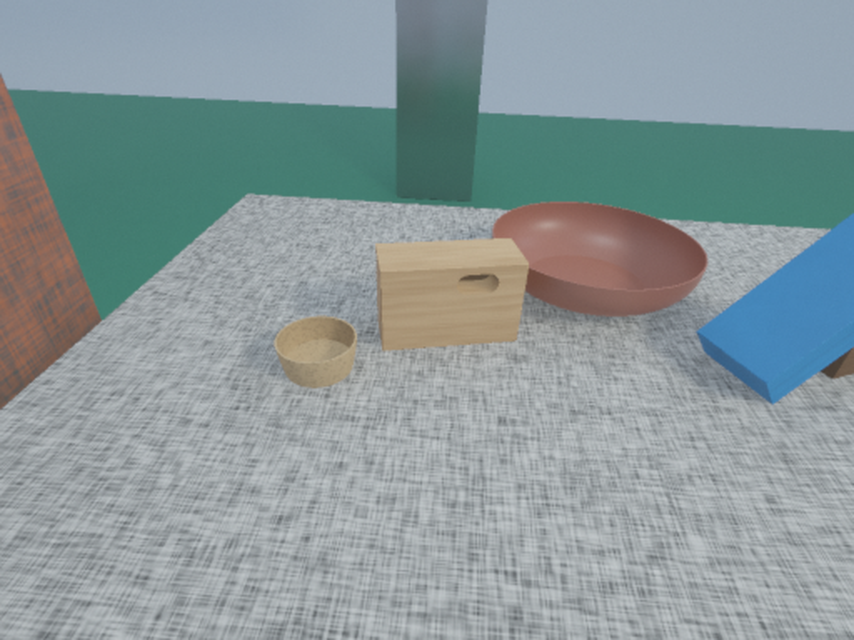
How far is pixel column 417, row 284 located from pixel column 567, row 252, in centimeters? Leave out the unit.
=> 21.1
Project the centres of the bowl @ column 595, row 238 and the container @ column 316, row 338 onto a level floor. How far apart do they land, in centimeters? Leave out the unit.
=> 23.7
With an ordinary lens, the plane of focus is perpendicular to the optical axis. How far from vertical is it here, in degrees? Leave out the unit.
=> 34
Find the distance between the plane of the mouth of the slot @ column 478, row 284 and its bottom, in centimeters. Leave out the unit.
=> 1.8
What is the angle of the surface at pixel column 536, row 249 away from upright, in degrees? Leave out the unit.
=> 60
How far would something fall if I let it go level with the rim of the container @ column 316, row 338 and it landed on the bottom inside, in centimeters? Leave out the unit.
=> 1.7
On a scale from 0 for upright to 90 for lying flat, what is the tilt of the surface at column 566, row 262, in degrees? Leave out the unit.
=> 89
